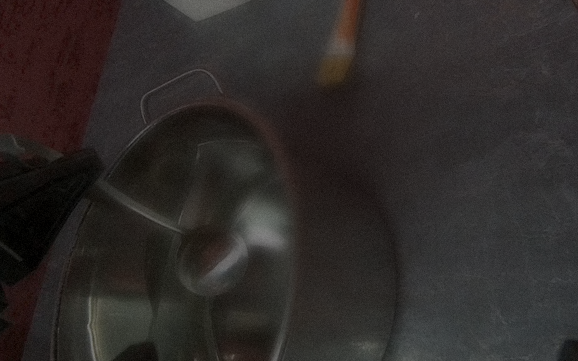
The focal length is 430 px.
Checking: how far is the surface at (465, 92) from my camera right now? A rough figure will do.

390 millimetres

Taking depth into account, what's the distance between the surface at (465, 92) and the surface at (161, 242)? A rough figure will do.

344 millimetres

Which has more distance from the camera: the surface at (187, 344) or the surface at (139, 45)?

the surface at (139, 45)

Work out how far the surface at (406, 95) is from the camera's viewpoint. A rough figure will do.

431 millimetres

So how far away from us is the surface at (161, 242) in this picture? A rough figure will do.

479 millimetres

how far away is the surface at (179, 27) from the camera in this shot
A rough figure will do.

739 millimetres

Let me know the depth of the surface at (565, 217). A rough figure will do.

316 millimetres

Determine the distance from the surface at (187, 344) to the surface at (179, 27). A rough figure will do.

482 millimetres

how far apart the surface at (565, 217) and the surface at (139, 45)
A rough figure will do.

742 millimetres

